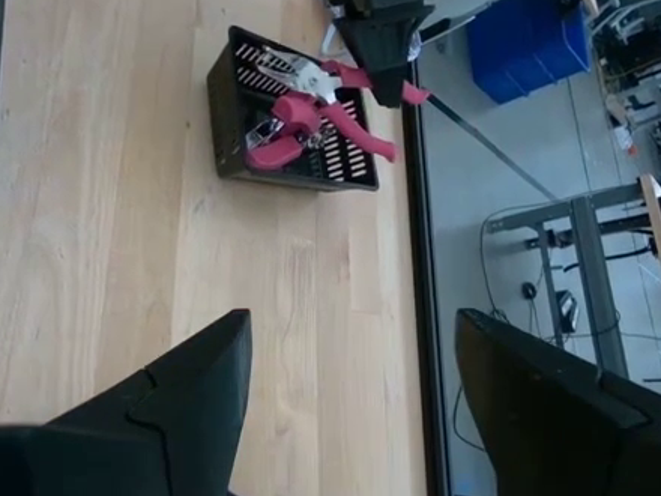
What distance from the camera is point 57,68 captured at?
296 mm

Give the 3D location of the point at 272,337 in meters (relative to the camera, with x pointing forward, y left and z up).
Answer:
(0.387, 0.046, -0.071)

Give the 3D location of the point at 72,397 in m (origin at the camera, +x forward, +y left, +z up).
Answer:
(0.267, 0.144, -0.084)

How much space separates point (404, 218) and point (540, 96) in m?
3.769

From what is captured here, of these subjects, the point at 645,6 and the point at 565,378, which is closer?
the point at 565,378

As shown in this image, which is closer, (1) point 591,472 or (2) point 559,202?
(1) point 591,472

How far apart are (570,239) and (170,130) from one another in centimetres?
276.6

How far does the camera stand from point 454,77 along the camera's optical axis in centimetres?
270.4

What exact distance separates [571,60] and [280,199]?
287.0 centimetres

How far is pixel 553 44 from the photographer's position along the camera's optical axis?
2.622m

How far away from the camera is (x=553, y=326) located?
2.830 m

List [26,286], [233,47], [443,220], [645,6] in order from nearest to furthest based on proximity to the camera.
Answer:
1. [26,286]
2. [233,47]
3. [443,220]
4. [645,6]

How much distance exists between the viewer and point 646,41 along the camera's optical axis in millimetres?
4508

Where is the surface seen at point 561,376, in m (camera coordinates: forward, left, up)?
(0.074, -0.034, -0.019)

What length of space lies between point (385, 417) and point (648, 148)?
5027mm

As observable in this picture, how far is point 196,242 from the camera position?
0.350 metres

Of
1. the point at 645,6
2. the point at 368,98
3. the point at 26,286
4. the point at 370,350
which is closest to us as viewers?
the point at 26,286

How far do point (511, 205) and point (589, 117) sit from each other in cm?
243.7

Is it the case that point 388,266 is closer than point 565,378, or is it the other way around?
point 565,378

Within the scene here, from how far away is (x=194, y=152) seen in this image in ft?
1.196

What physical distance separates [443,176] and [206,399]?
245.3 centimetres

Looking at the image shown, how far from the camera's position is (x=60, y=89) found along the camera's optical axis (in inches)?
11.62

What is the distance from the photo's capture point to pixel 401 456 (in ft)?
1.575
